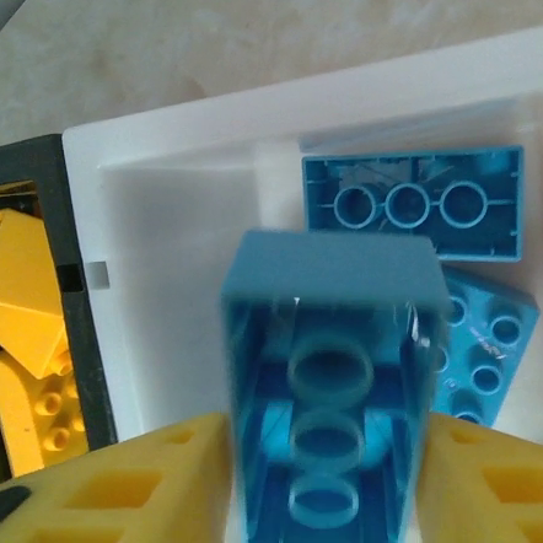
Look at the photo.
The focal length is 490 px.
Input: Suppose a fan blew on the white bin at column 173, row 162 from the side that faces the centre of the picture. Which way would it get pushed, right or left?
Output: left
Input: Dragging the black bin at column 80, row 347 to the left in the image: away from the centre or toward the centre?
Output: away from the centre
